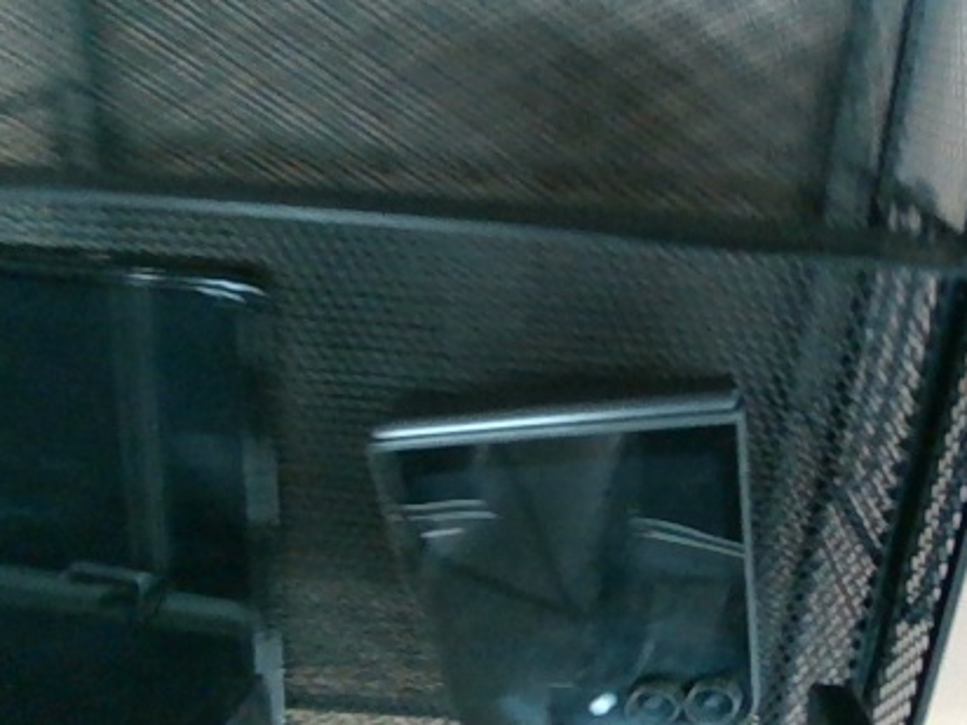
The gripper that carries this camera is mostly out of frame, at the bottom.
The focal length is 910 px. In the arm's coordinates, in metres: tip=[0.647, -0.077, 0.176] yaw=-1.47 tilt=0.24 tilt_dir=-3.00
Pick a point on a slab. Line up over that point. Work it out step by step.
Slab: at (73, 510)
Spot straight below the gripper: (558, 510)
Gap right in the image ~ -0.121 m
Gap up in the image ~ 0.002 m
Image right, in the arm's axes = (cos(yaw), sin(yaw)) = (cos(-1.47), sin(-1.47)) = (0.101, -0.995)
Image up, in the arm's axes = (-sin(yaw), cos(yaw)) = (0.995, 0.101)
Move = gap right * image right + gap up * image up = -0.121 * (0.101, -0.995) + 0.002 * (0.995, 0.101) = (-0.010, 0.121) m
Target = tip + move = (0.647, -0.077) + (-0.010, 0.121) = (0.637, 0.044) m
Distance to move = sqrt((-0.010)**2 + 0.121**2) = 0.121 m
Lined up to begin with (within 0.02 m)? 0.121 >= 0.02, so no
